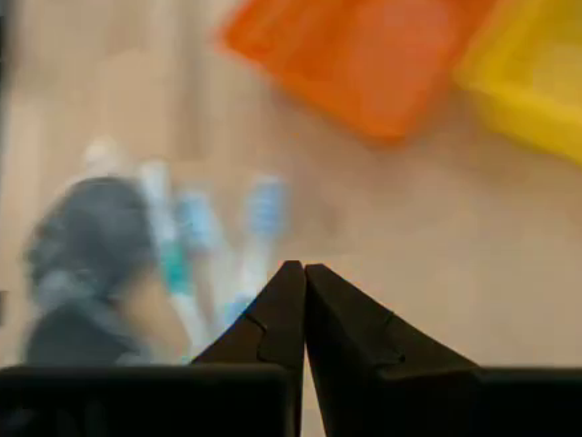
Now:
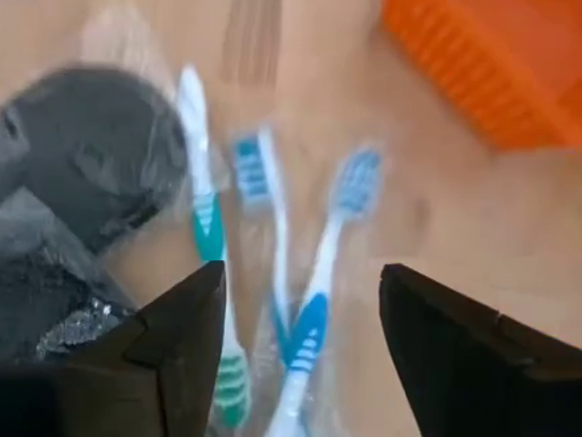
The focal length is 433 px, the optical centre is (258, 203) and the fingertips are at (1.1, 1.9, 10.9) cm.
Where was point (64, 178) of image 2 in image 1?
[86, 254]
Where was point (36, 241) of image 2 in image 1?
[70, 301]
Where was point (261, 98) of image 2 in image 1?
[202, 164]
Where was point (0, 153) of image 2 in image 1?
[48, 252]
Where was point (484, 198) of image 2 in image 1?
[380, 191]
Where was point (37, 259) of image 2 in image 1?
[72, 314]
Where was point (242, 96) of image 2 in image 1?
[189, 166]
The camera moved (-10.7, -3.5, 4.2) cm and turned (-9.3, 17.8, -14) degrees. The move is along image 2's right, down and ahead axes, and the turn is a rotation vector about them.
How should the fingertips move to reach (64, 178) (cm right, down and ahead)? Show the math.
Same point in image 1: (86, 254)
Lens distortion: small
With the camera's turn undone = (86, 254) rotated by (9.3, -17.8, 14) degrees = (-98, 116)
Disparity in x = -98 - 64 = -162 px
Pixels from centre = -98 - 258 = -356 px
Depth = (focal length × move right - pixels from centre × move ahead) / disparity = (433 × (-10.7) - (-356) × 4.2) / (-162) = (-4633.1 - (-1495.2)) / (-162) = -3137.9 / (-162) = 19.4 cm
Right of the camera = (x - centre x) × depth / focal length = (64 - 258) × 19.4 / 433 = -8.7 cm
Down from the camera = (y - centre y) × depth / focal length = (178 - 203) × 19.4 / 433 = -1.1 cm
Offset = (right, down, depth) - fingertips = (-8.7, -1.1, 19.4) - (1.1, 1.9, 10.9) = (-9.8, -3.0, 8.5) cm
Between the fingers? no
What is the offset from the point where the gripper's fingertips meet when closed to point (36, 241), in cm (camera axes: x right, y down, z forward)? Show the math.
Same point in image 1: (70, 301)
Lens distortion: small
With the camera's turn undone = (70, 301) rotated by (9.3, -17.8, 14) degrees = (-130, 166)
Disparity in x = -130 - 36 = -166 px
Pixels from centre = -130 - 258 = -388 px
Depth = (focal length × move right - pixels from centre × move ahead) / disparity = (433 × (-10.7) - (-388) × 4.2) / (-166) = (-4633.1 - (-1629.6)) / (-166) = -3003.5 / (-166) = 18.1 cm
Right of the camera = (x - centre x) × depth / focal length = (36 - 258) × 18.1 / 433 = -9.3 cm
Down from the camera = (y - centre y) × depth / focal length = (241 - 203) × 18.1 / 433 = 1.6 cm
Offset = (right, down, depth) - fingertips = (-9.3, 1.6, 18.1) - (1.1, 1.9, 10.9) = (-10.4, -0.3, 7.2) cm
Between the fingers? no
